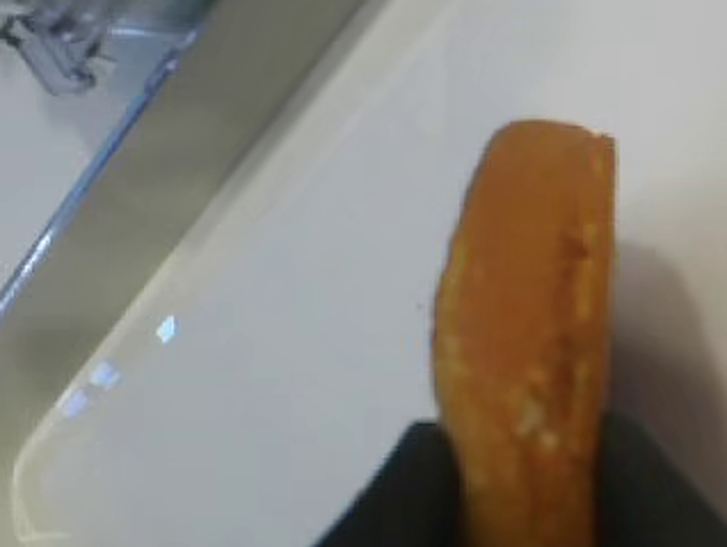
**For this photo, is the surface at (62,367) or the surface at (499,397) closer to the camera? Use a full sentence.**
Of the two, the surface at (62,367) and the surface at (499,397), the one nearest the camera is the surface at (499,397).

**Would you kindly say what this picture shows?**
It shows a close, slightly blurry view of dark gripper fingers holding an elongated orange-brown item over a white surface.

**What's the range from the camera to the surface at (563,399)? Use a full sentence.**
The camera sees the surface at (563,399) at a depth of 104 mm.

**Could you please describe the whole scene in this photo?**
An elongated orange-brown item, which may be a piece of food, is held upright between two dark, blurry gripper fingers at the bottom of the view. Behind it is a smooth white surface with a rounded corner, with a few bright glints near its edge. At the upper left there is a greyish strip, a shiny edge and part of a clear or silvery object.

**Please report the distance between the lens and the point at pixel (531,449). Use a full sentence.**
From the look of it, the point at pixel (531,449) is 102 mm from the camera.

